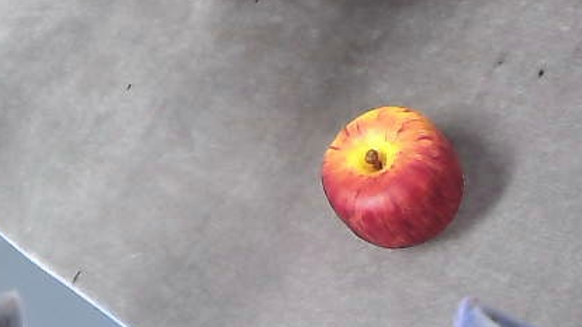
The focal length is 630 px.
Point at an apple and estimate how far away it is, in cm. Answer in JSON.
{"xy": [391, 171], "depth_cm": 31.4}
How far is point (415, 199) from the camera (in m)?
0.310
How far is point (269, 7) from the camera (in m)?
0.481
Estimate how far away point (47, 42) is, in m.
0.581
